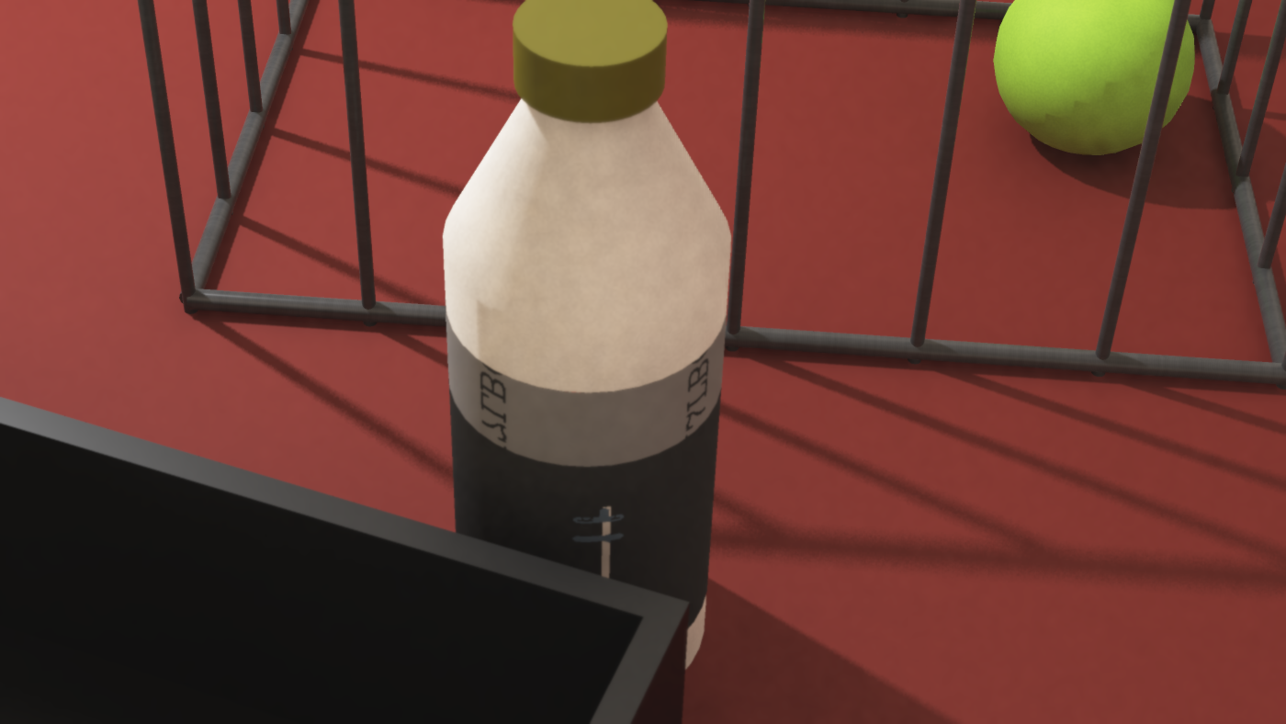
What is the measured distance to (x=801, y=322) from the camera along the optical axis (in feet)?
2.00

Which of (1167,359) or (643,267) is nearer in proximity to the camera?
(643,267)

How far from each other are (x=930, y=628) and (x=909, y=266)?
5.66 inches

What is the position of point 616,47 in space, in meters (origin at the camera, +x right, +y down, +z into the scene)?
(-0.005, -0.060, 0.402)

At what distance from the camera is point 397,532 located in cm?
43.7

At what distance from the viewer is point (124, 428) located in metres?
0.57

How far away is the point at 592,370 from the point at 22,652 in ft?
0.56

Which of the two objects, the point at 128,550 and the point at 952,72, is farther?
the point at 952,72

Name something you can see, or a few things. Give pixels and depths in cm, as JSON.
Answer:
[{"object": "bottle", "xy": [589, 313], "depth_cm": 41.9}]

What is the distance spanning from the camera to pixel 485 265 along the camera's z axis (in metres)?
0.42

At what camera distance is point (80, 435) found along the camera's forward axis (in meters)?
0.46

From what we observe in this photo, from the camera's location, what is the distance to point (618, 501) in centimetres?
45.3

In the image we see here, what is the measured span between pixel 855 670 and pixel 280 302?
200mm

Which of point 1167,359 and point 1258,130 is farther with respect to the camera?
point 1258,130

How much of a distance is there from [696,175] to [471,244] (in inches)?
1.91

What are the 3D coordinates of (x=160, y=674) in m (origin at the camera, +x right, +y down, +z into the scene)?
(-0.114, 0.074, 0.498)

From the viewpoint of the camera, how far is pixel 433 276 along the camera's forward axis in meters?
0.62

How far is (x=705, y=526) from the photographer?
0.48 meters
